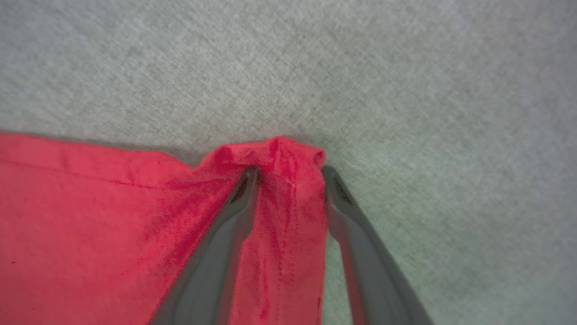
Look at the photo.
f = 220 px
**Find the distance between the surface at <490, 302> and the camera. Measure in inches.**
3.8 in

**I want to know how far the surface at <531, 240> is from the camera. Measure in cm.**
8.8 cm

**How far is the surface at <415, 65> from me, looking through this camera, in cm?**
6.5 cm

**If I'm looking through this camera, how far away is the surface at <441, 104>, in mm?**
68 mm

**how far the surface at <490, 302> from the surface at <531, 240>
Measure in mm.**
34 mm

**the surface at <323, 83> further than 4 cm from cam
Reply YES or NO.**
YES

